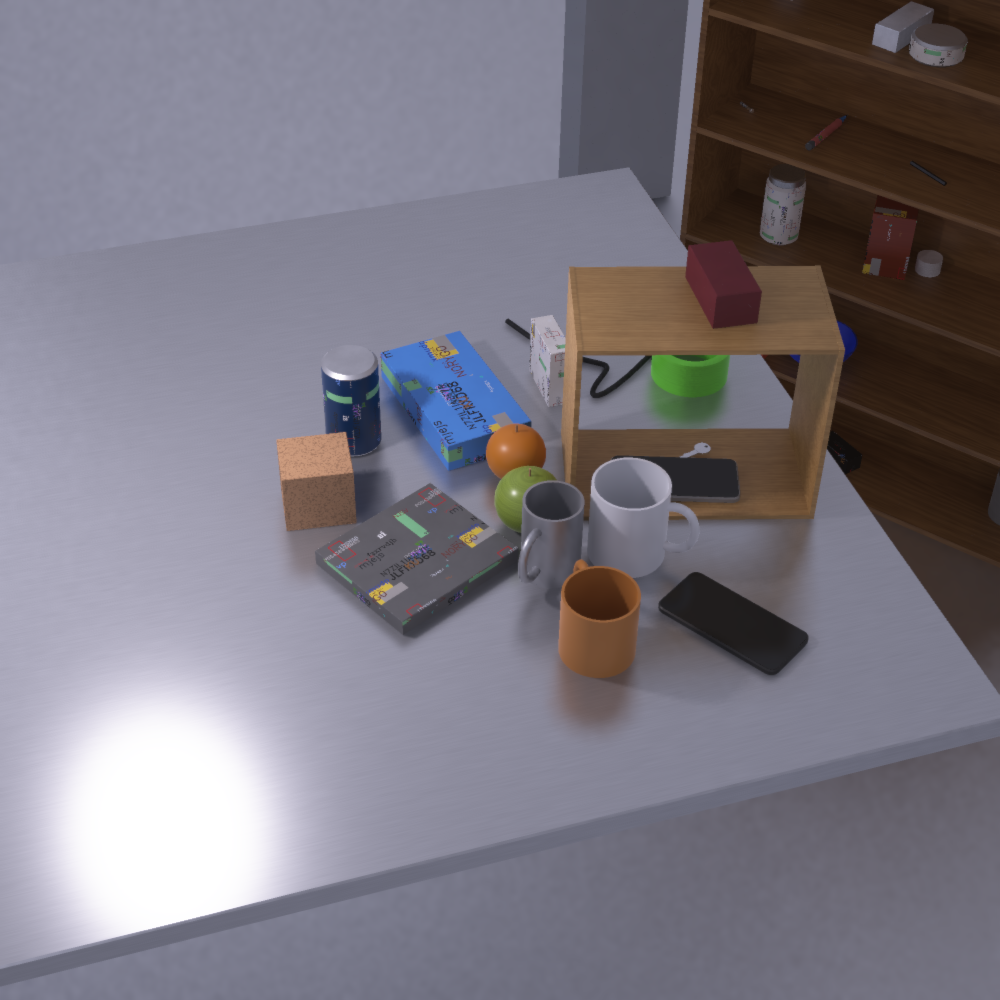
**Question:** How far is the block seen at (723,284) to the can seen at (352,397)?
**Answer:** 45 cm or so.

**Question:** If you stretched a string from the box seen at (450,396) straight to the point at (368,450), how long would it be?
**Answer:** I get 12 cm.

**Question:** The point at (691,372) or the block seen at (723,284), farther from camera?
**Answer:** I'd go with the point at (691,372).

